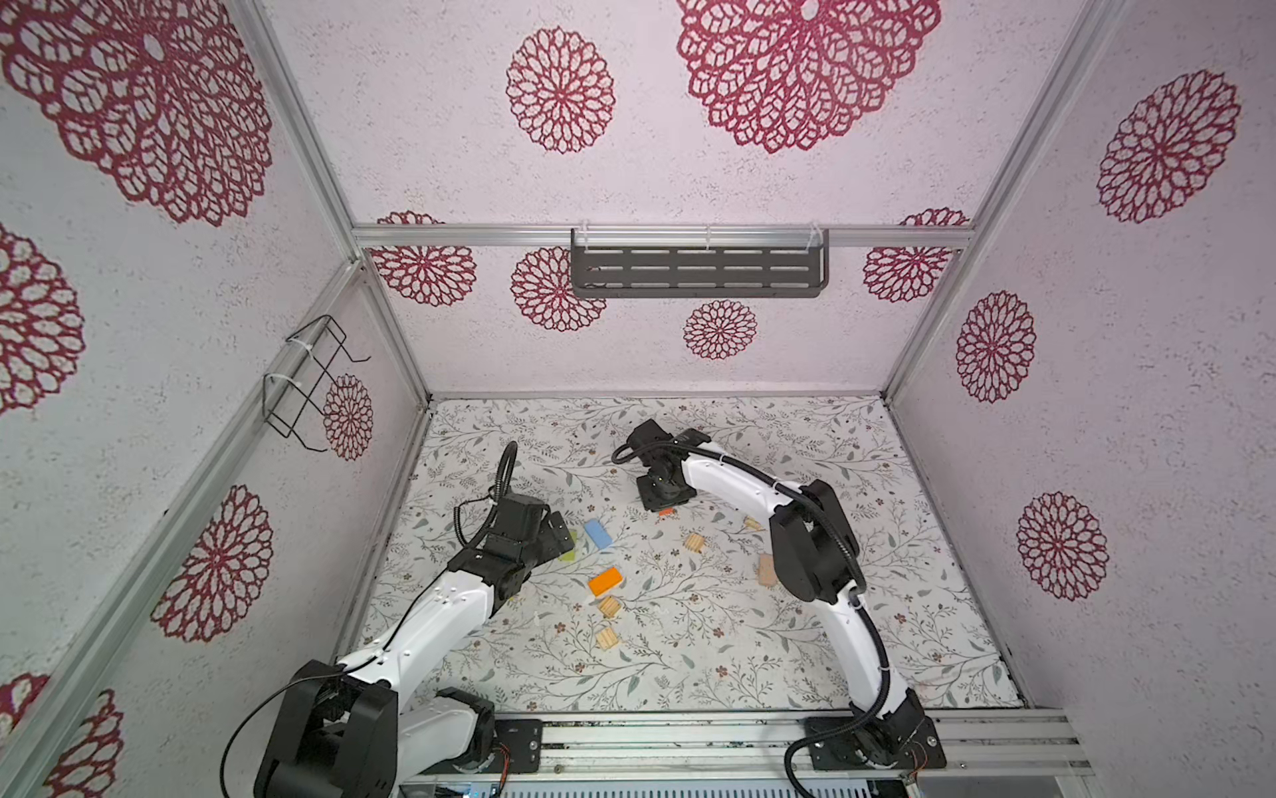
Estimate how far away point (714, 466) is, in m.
0.694
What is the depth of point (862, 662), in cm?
63.1
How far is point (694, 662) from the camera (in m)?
0.839
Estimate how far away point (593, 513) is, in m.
1.024
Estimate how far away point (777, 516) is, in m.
0.590
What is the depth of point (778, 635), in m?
0.867
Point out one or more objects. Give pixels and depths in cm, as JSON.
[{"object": "orange wood block", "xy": [599, 584], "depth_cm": 92.6}, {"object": "natural wood block", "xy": [609, 606], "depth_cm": 88.4}, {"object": "blue wood block", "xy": [600, 535], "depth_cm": 98.3}, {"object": "grooved natural block", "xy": [607, 638], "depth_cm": 85.1}]
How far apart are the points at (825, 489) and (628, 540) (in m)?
0.474
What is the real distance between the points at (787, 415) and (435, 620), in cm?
93.5
